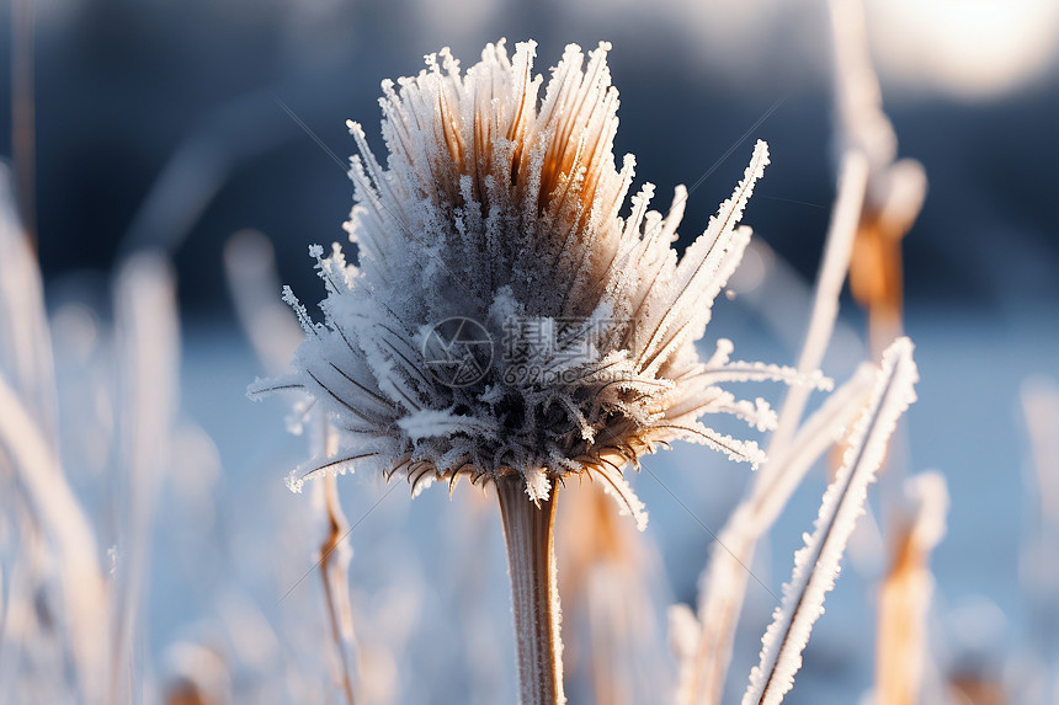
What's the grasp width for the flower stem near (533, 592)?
0.5cm.

